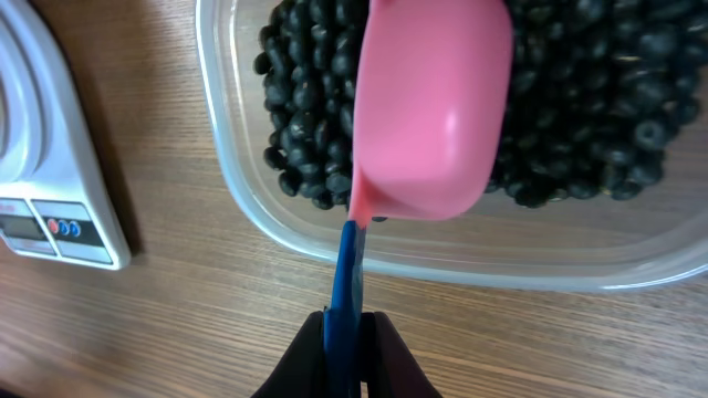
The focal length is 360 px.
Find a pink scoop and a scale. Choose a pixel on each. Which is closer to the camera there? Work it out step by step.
Pink scoop: pixel (436, 51), depth: about 10.1 cm
Scale: pixel (60, 226), depth: about 28.4 cm
Compare the depths: 10.1 < 28.4
Answer: pink scoop
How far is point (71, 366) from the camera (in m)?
0.411
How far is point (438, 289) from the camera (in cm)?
20.2
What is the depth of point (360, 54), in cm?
11.5
